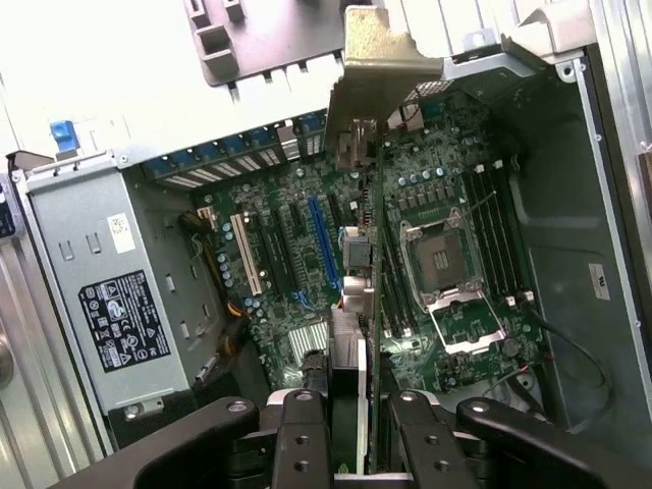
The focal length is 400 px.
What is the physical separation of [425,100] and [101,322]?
0.344m

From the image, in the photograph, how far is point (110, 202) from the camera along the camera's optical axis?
0.277 m

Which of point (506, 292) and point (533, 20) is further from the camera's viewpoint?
point (506, 292)

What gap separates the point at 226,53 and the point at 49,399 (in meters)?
0.427

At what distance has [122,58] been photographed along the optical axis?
42.9cm

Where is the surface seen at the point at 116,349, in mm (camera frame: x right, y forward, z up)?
(-149, 284, -72)

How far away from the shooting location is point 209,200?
1.378 ft

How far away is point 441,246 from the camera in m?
0.429

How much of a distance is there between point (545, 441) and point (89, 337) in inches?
11.49

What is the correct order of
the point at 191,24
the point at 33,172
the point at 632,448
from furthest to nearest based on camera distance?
1. the point at 191,24
2. the point at 632,448
3. the point at 33,172

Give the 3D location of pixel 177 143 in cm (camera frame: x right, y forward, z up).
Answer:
(-10.0, 27.2, 7.3)

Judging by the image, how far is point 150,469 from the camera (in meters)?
0.077

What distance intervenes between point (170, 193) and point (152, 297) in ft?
0.382

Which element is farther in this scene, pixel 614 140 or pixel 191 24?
pixel 191 24

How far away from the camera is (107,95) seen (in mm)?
431

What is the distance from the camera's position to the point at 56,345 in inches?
17.61

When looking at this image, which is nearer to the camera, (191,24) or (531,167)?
(531,167)

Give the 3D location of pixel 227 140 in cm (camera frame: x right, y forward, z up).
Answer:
(-7.2, 29.8, 8.2)

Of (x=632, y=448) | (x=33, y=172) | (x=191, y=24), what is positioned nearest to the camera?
(x=33, y=172)

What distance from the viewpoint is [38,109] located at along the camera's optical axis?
43.1cm

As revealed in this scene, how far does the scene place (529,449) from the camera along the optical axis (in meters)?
0.088

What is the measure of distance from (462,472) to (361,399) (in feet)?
0.159

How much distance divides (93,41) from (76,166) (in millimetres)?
240
